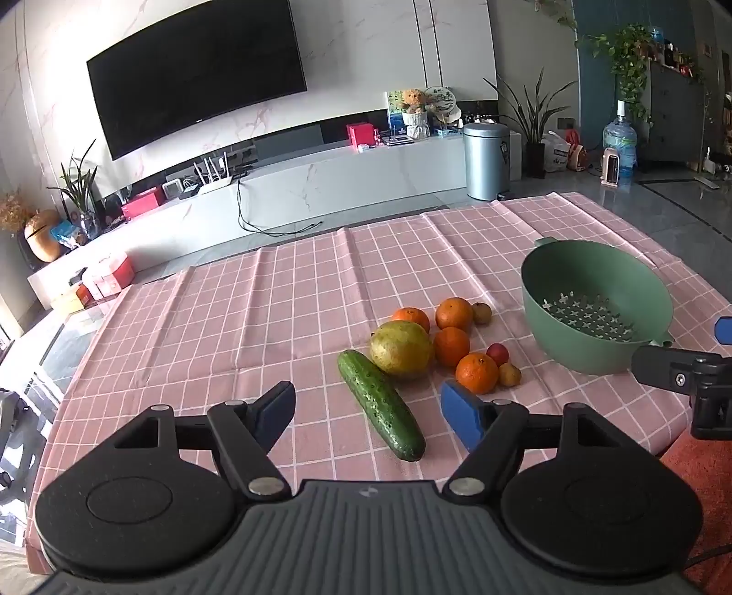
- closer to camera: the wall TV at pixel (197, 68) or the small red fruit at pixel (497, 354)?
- The small red fruit.
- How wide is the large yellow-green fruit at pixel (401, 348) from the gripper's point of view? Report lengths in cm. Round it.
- 7 cm.
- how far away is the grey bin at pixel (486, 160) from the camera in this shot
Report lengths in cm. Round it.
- 154 cm.
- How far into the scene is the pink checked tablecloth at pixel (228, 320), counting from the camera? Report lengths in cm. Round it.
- 50 cm.
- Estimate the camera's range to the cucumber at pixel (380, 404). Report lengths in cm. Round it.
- 31 cm.
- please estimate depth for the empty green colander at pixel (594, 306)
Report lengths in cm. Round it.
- 39 cm.
